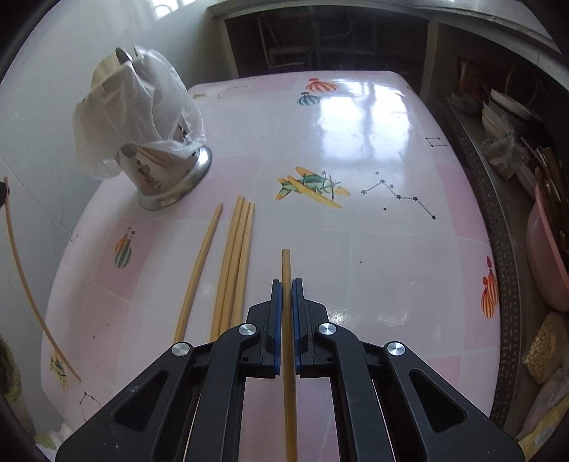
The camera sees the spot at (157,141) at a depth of 161 millimetres.
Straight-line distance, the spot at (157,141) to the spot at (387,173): 228 millimetres.
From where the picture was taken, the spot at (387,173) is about 207 millimetres away.
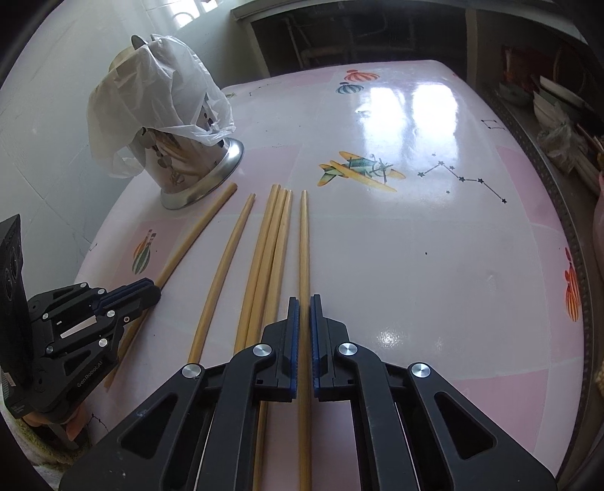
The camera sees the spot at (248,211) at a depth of 184 millimetres.
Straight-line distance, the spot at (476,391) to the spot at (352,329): 80 millimetres.
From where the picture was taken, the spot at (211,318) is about 141 millimetres away.
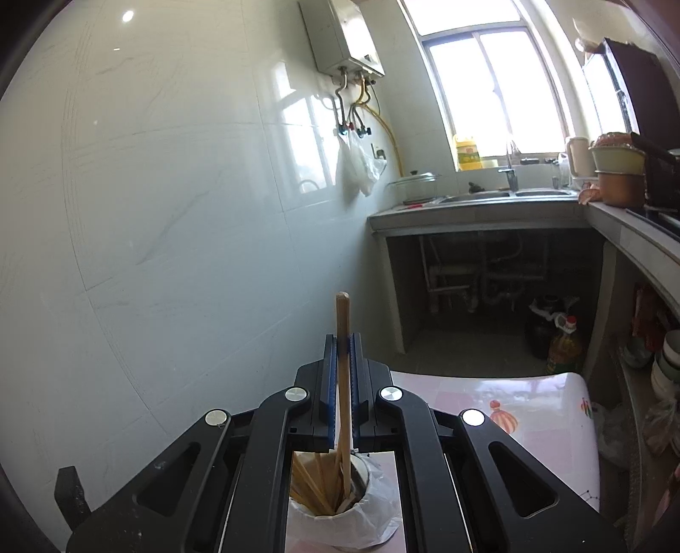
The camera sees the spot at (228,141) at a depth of 589 millimetres.
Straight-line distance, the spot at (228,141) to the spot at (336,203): 489 millimetres.
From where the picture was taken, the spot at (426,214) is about 1015 millimetres away.
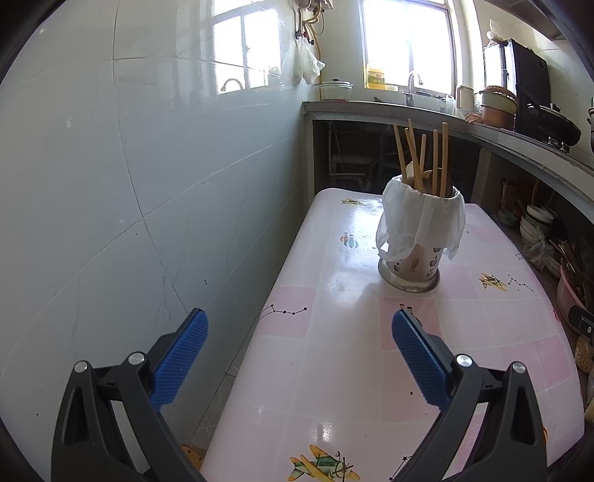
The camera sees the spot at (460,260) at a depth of 391 millimetres.
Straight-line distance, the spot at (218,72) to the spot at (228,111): 120 millimetres.
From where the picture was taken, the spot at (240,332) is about 769 millimetres away.
